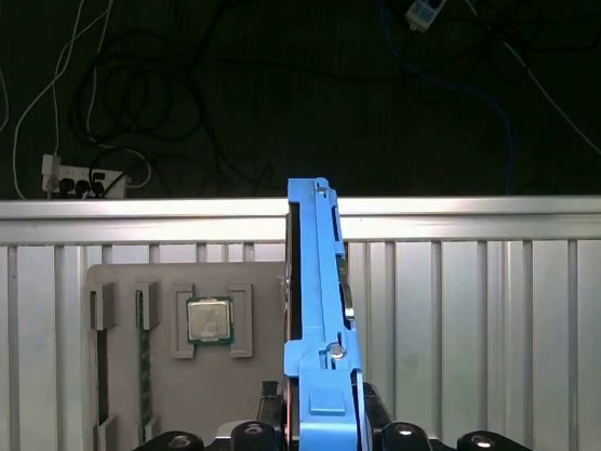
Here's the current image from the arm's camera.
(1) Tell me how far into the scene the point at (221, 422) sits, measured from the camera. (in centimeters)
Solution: 35.1 centimeters
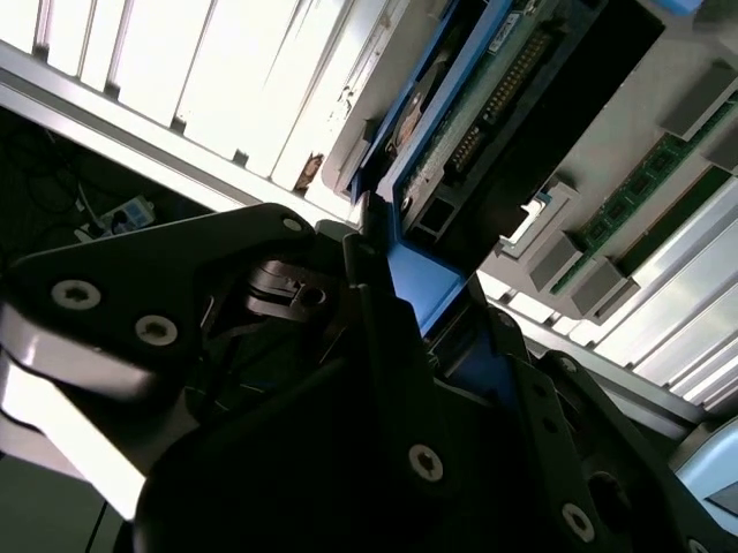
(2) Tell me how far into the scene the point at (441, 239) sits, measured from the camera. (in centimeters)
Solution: 12.3 centimeters
